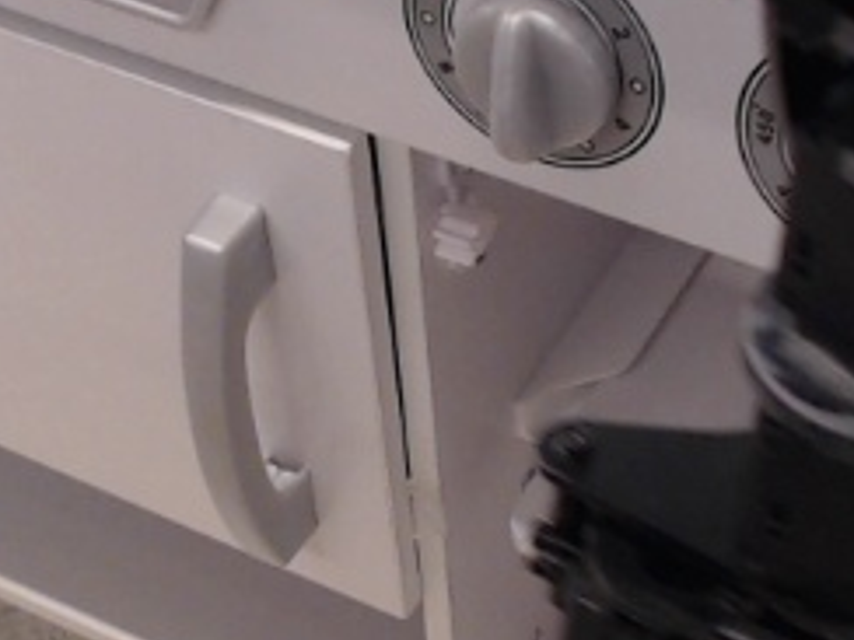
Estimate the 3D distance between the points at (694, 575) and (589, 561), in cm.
1.8
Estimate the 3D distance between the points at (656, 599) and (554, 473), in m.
0.026
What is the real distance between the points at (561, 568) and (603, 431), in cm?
2.6
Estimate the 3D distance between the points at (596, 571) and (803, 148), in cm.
9.2
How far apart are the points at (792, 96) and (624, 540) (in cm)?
8.9
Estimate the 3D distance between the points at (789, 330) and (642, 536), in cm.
5.9
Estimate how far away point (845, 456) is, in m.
0.282
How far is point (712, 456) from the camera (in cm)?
33.7
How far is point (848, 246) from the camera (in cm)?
27.4
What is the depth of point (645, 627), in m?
0.335
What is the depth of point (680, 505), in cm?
32.9
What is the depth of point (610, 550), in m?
0.340
